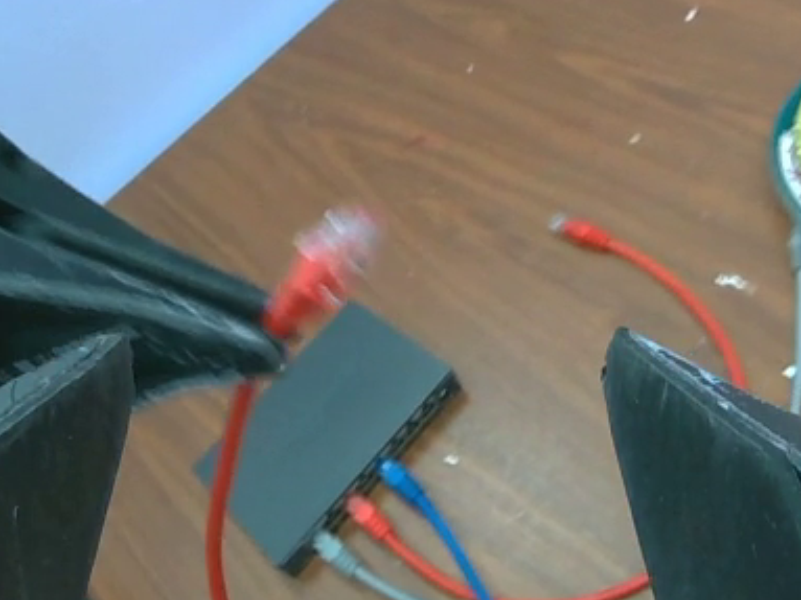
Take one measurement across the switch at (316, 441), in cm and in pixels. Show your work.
Actual size ≈ 15.9 cm
Edge pixels: (241, 527), (409, 338)
Size in pixels = sqrt((409 - 241)^2 + (527 - 338)^2) = 253 px
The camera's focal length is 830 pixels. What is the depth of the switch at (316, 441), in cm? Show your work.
Depth = focal length * actual size / size in pixels = 830 * 15.9 / 253 = 52.2 cm
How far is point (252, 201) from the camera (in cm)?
72.0
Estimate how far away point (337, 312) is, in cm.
57.8
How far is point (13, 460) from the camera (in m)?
0.101
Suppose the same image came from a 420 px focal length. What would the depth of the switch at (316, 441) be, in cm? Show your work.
Depth = focal length * actual size / size in pixels = 420 * 15.9 / 253 = 26.4 cm
